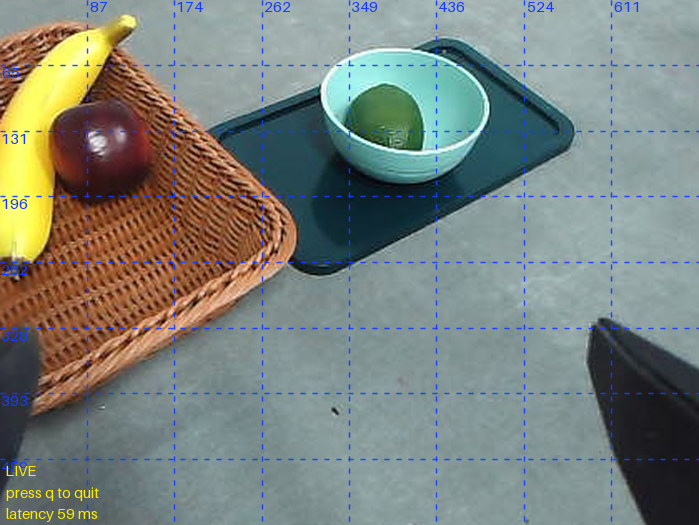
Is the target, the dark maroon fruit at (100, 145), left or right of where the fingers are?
left
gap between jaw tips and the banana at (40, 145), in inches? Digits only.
16.5
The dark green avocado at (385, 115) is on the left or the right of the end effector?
right
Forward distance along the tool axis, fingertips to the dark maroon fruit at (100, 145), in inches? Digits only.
13.7
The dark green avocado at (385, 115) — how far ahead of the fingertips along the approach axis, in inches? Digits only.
16.3
